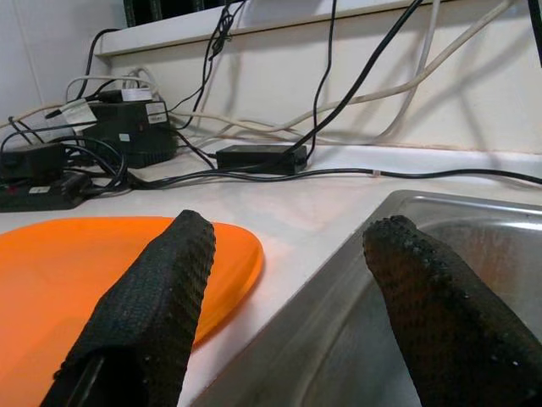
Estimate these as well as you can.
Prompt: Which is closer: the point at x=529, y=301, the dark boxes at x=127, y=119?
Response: the point at x=529, y=301

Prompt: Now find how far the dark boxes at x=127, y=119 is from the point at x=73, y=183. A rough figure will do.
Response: 18 cm

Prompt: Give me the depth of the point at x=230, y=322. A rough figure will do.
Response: 20 cm

